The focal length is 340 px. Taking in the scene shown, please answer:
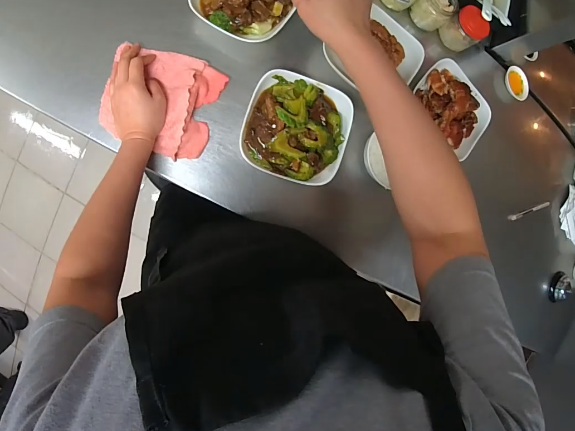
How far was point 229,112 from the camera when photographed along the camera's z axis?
0.50 meters

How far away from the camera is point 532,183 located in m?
0.67

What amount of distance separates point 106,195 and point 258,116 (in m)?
0.24

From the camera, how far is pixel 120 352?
19.1cm

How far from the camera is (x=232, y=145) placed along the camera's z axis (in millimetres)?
501

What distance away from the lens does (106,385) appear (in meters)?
0.17

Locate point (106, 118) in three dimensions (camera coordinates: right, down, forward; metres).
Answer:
(-0.268, -0.142, 0.443)

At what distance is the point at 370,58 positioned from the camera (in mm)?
323

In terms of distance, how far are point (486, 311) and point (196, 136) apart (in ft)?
1.43

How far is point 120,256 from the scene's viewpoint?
358mm

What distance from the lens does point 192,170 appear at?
495 millimetres

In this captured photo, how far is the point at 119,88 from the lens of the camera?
16.25 inches

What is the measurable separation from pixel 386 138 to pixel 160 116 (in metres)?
0.31

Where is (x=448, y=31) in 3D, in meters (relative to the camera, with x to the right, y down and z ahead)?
(0.308, -0.332, 0.519)

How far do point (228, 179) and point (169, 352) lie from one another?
0.35 metres

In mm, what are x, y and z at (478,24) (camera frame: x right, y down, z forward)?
(341, -321, 457)
